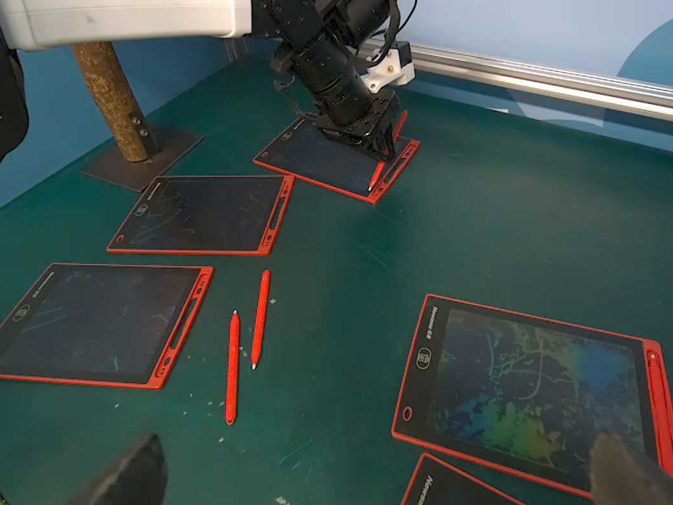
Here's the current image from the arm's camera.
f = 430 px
[request] from the fingertips, is the docked pen at 661,410 under 27 cm away
[reply] Nope
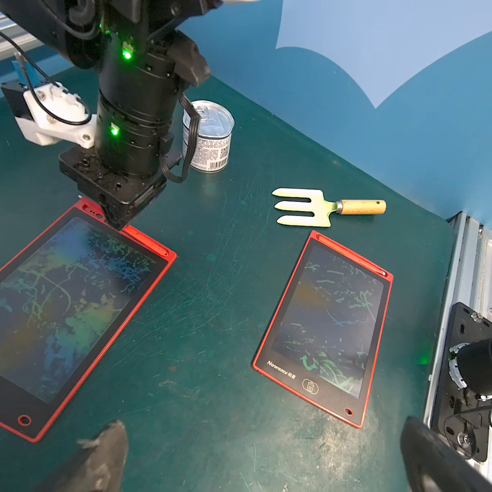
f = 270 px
[request] from the fingertips, is the tin can at 209,136 under 74 cm away
[reply] Yep
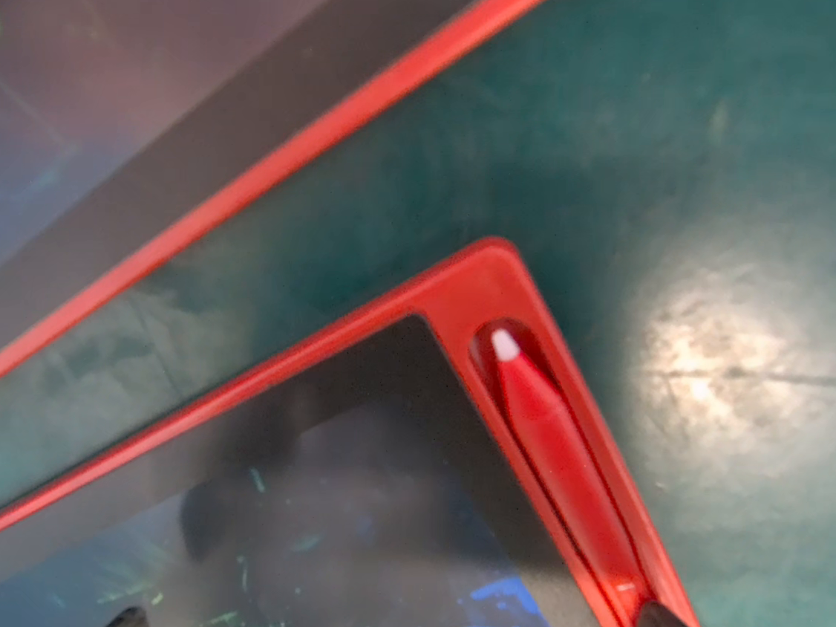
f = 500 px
[request] from the fingertips, is the red stylus at 552,433 under 2 cm away
[reply] Nope
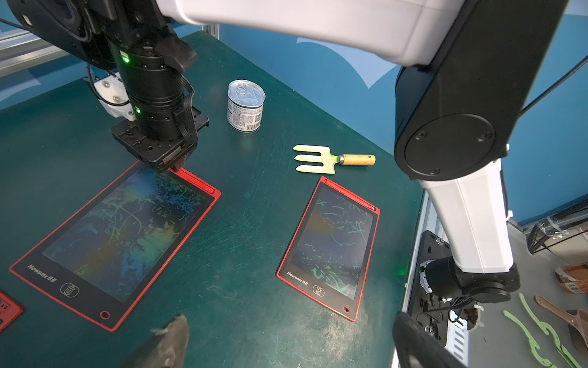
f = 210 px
[request] from the fingertips, is the small silver tin can at 246,105 under 70 cm away
[reply] Yep
